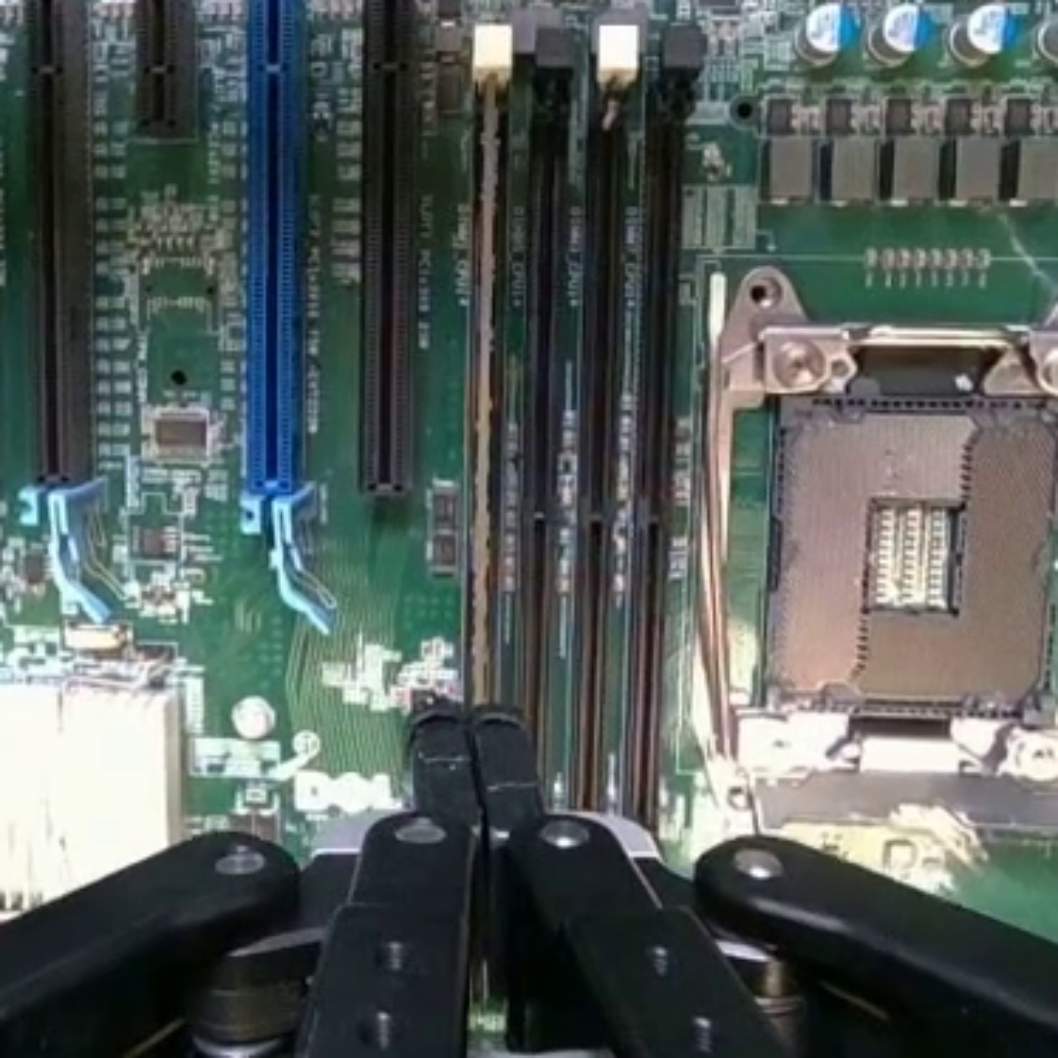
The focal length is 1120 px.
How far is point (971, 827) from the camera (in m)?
0.196
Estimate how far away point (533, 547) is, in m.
0.206
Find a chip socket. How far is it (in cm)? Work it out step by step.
Location: (917, 507)
Endpoints: (908, 712), (925, 399)
Span in the image = sqrt((925 - 908)^2 + (712 - 399)^2) = 313 px
Actual span: about 5.7 cm
Distance = focal length * actual span / span in the image = 1120 * 5.7 / 313 = 20.4 cm
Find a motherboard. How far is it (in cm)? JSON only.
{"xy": [346, 233], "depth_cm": 20.5}
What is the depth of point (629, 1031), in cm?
7.5
